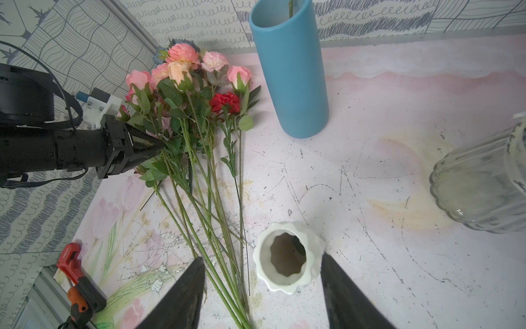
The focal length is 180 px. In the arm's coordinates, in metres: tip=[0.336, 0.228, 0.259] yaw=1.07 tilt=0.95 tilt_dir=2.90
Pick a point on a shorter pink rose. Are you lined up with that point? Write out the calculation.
Shorter pink rose: at (234, 70)
Where the gripper would land if lowered vertically: (311, 258)
Error right in the image ≈ -0.130 m
Error up in the image ≈ 0.370 m
Image right, in the arm's axes = (cos(yaw), sin(yaw)) = (cos(1.07), sin(1.07)) = (0.480, 0.877)
Image up, in the arm's axes = (-sin(yaw), cos(yaw)) = (-0.877, 0.480)
Move = error right · image right + error up · image up = -0.130 · (0.480, 0.877) + 0.370 · (-0.877, 0.480) = (-0.387, 0.064) m
New position = tip + move = (0.336, 0.228) + (-0.387, 0.064) = (-0.051, 0.292) m
Distance to move = √((-0.387)² + 0.064²) = 0.392 m
Lined up (within 0.02 m)? 0.392 ≥ 0.02, so no
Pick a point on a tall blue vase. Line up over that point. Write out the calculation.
Tall blue vase: at (285, 39)
Where the gripper would land if lowered vertically: (311, 258)
Error right in the image ≈ 0.016 m, ignoring height (the point only appears left of the landing spot because of the viewpoint)
Error up in the image ≈ 0.204 m
Image right, in the arm's axes = (cos(yaw), sin(yaw)) = (cos(1.07), sin(1.07)) = (0.480, 0.877)
Image up, in the arm's axes = (-sin(yaw), cos(yaw)) = (-0.877, 0.480)
Move = error right · image right + error up · image up = 0.016 · (0.480, 0.877) + 0.204 · (-0.877, 0.480) = (-0.171, 0.112) m
New position = tip + move = (0.336, 0.228) + (-0.171, 0.112) = (0.165, 0.340) m
Distance to move = √((-0.171)² + 0.112²) = 0.204 m
Lined up to begin with (within 0.02 m)? 0.204 ≥ 0.02, so no
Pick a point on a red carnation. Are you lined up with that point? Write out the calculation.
Red carnation: at (229, 98)
Where the gripper would land if lowered vertically: (311, 258)
Error right in the image ≈ -0.138 m
Error up in the image ≈ 0.293 m
Image right, in the arm's axes = (cos(yaw), sin(yaw)) = (cos(1.07), sin(1.07)) = (0.480, 0.877)
Image up, in the arm's axes = (-sin(yaw), cos(yaw)) = (-0.877, 0.480)
Move = error right · image right + error up · image up = -0.138 · (0.480, 0.877) + 0.293 · (-0.877, 0.480) = (-0.323, 0.020) m
New position = tip + move = (0.336, 0.228) + (-0.323, 0.020) = (0.013, 0.248) m
Distance to move = √((-0.323)² + 0.020²) = 0.324 m
Lined up (within 0.02 m)? 0.324 ≥ 0.02, so no
